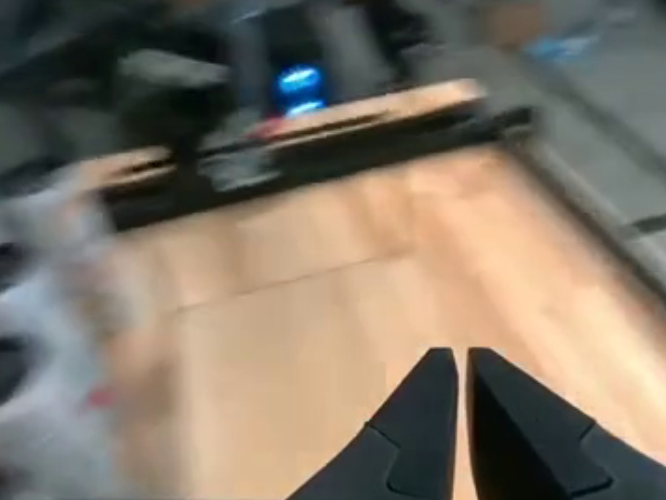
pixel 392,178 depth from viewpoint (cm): 72.1
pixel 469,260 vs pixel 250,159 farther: pixel 250,159
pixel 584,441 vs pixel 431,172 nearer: pixel 584,441
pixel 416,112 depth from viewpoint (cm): 81.7
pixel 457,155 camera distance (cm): 74.1
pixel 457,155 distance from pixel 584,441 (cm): 70.0
